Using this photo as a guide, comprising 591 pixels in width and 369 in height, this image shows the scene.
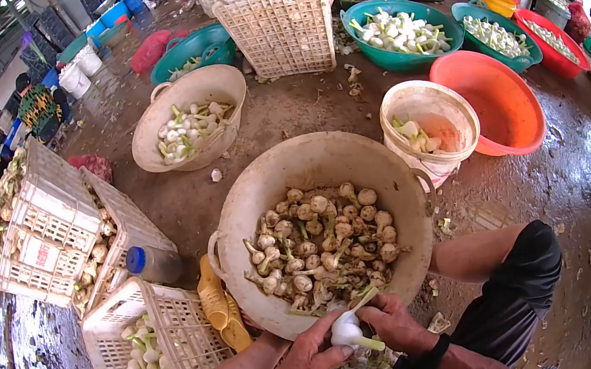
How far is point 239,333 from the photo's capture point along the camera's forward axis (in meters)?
0.647

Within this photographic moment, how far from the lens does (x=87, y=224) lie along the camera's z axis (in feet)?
1.709

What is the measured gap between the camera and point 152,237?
737 millimetres

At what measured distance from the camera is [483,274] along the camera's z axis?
1.127 ft

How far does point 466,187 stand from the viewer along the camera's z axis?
70.6 centimetres

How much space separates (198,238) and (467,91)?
1185 mm

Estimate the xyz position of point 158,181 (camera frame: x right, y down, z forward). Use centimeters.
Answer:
(-60.6, -2.5, 100.2)

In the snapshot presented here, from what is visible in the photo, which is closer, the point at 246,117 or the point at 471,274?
the point at 471,274

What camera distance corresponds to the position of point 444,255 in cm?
45.9

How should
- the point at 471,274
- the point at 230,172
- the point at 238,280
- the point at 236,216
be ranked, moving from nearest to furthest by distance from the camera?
the point at 471,274 → the point at 238,280 → the point at 236,216 → the point at 230,172

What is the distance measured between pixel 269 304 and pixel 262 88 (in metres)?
0.906

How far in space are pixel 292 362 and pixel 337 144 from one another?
0.559 meters

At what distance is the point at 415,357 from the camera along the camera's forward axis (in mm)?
280

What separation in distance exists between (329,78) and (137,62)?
168.0cm

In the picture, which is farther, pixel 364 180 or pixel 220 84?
pixel 220 84

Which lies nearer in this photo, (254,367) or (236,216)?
(254,367)

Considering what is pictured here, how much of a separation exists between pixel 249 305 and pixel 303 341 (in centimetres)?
26.3

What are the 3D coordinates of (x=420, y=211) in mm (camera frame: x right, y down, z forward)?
(294, 60, 542)

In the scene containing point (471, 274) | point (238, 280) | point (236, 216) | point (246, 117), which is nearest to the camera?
point (471, 274)

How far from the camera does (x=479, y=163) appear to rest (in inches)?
28.90

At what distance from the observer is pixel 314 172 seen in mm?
780

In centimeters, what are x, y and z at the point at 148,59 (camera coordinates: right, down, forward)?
(-129.1, -112.9, 174.7)

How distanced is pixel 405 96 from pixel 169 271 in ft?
2.810
